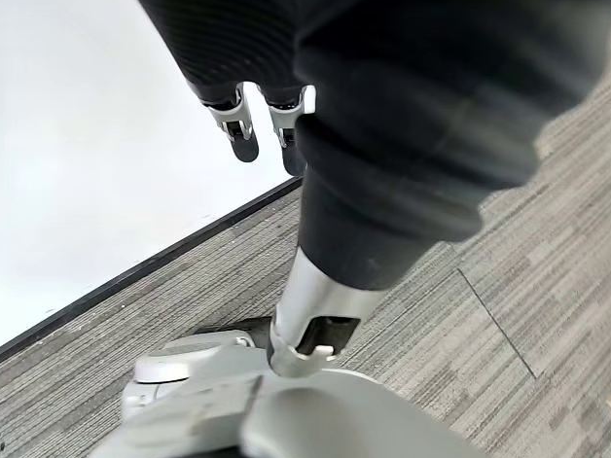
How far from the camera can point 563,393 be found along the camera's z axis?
637 mm

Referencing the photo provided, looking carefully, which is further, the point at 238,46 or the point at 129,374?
the point at 129,374

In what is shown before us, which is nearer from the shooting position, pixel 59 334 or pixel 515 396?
pixel 59 334

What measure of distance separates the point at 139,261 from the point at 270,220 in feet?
0.784

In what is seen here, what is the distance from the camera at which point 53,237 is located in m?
0.402

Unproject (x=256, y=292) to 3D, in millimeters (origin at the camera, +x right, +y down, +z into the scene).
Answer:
(-92, 118, 566)

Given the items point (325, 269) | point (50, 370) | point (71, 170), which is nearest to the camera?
point (325, 269)

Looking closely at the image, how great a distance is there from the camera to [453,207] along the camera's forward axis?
2.46 inches

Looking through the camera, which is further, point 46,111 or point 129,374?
point 129,374

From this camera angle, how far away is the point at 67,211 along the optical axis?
1.274 feet

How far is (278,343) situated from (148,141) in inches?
14.31

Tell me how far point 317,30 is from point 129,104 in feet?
1.164

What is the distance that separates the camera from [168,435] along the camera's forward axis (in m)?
0.098

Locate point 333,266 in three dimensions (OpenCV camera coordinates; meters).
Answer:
(0.007, 0.010, 0.078)

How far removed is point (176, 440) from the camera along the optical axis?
0.096m

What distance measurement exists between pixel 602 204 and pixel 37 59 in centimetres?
113.3

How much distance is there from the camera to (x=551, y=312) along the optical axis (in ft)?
2.220

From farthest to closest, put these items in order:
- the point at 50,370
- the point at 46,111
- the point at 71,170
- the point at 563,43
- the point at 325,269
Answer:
1. the point at 50,370
2. the point at 71,170
3. the point at 46,111
4. the point at 325,269
5. the point at 563,43

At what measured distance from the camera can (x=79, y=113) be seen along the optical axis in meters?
0.321

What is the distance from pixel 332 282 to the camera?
8.1 centimetres

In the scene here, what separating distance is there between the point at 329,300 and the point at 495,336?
27.99 inches

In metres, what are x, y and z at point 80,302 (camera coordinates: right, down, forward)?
(-0.368, 0.121, 0.504)

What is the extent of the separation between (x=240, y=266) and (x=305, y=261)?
50.6cm
